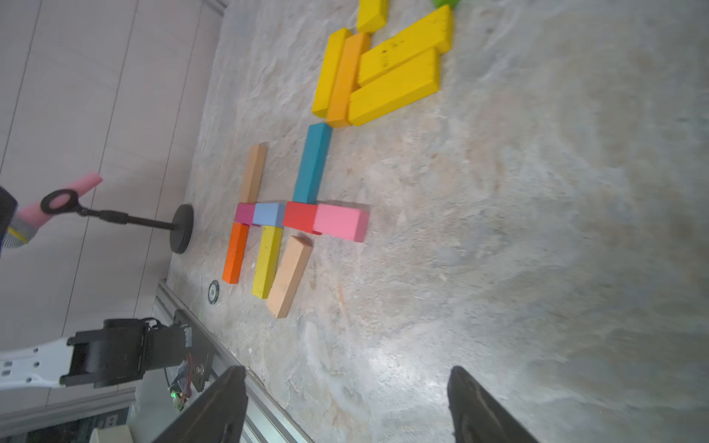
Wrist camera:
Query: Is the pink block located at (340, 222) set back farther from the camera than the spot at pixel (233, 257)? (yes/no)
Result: no
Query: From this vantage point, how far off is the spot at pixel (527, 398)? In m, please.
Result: Its depth is about 0.144 metres.
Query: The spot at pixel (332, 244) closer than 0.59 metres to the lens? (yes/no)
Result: yes
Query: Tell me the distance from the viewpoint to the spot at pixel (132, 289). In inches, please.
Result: It's roughly 25.9 inches from the lens.
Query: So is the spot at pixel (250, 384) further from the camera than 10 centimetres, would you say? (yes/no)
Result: yes
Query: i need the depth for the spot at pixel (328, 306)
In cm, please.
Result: The camera is 26.0 centimetres from the spot at pixel (328, 306).
